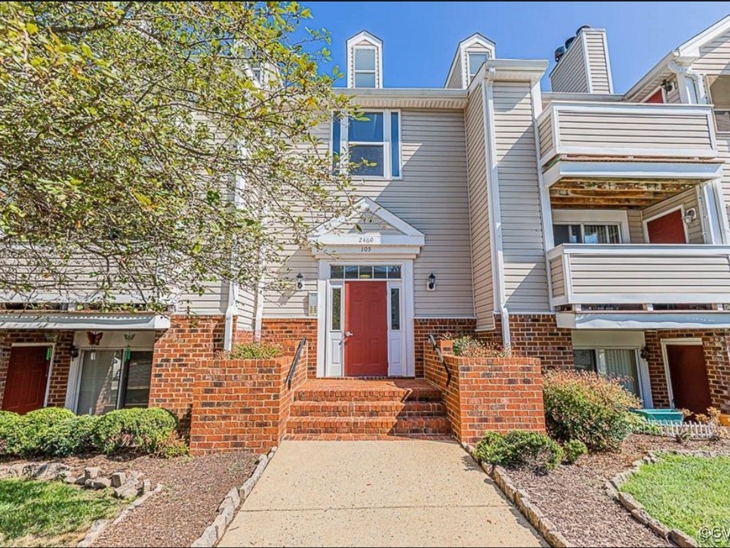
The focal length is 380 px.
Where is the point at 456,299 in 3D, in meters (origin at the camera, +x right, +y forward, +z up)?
(2.06, 8.44, -0.58)

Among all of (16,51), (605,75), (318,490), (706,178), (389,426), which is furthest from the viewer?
(605,75)

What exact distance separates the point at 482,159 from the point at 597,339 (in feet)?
15.4

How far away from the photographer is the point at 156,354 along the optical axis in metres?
6.78

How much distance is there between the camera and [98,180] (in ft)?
12.1

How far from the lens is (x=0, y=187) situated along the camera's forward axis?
355 cm

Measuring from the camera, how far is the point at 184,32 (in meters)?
3.51

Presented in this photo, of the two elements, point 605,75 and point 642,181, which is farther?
point 605,75

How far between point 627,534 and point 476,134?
7.45 meters

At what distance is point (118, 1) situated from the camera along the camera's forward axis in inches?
124

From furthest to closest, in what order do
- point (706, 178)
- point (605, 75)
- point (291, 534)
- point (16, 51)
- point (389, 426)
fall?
point (605, 75) > point (706, 178) > point (389, 426) > point (291, 534) > point (16, 51)

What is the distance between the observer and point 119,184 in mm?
3719

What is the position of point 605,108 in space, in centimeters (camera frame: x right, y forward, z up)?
(455, 707, 313)

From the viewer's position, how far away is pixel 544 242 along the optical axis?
7258mm

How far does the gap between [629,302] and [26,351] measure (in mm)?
11388

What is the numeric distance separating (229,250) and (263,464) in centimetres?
268

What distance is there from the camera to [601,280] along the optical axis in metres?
6.56

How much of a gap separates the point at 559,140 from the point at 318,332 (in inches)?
241

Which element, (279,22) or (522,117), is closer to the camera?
(279,22)

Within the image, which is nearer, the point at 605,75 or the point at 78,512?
the point at 78,512

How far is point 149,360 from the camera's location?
8.19 metres

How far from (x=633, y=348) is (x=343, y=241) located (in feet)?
22.5

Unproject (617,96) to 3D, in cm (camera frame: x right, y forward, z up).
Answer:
(613, 905, 431)
